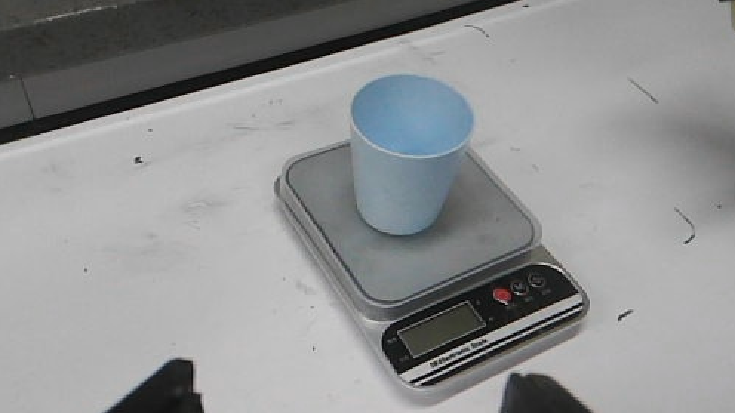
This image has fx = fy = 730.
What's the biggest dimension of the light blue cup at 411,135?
9.9 cm
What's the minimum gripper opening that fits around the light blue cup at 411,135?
6.5 cm
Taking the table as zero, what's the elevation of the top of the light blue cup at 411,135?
12.1 cm
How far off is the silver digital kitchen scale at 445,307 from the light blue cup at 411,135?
11.4 cm
